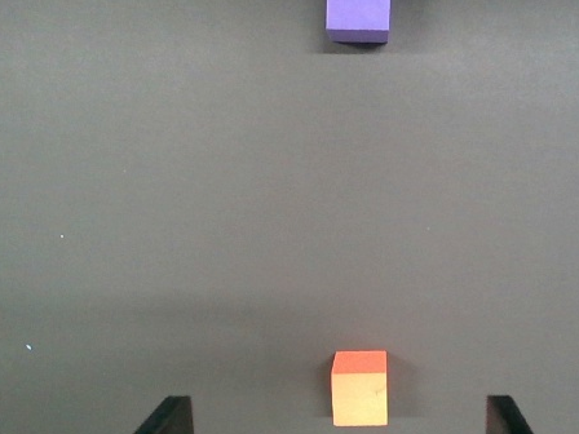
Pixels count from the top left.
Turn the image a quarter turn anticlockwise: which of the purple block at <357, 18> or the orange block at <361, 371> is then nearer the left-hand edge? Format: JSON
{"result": "the purple block"}
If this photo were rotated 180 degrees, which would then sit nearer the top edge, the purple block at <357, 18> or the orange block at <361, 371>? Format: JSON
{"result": "the orange block"}
